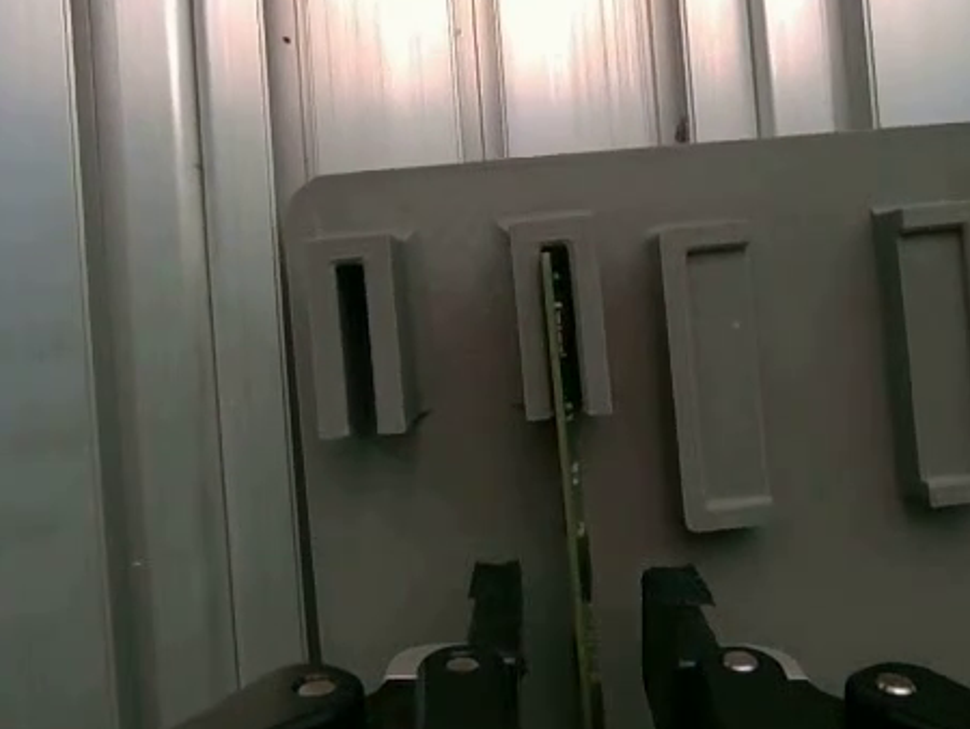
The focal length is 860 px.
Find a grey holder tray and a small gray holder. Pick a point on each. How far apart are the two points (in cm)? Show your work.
Grey holder tray: pixel (880, 406), depth ≈ 17.3 cm
Small gray holder: pixel (943, 324), depth ≈ 16.6 cm
Difference across the image ≈ 1.9 cm
Depth difference = 17.3 - 16.6 = 0.7 cm
Straight-line distance = √(difference across the image² + depth difference²) = √(1.9² + 0.7²) = 2.0 cm
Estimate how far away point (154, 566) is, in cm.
17.5
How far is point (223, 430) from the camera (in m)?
0.177
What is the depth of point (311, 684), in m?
0.107
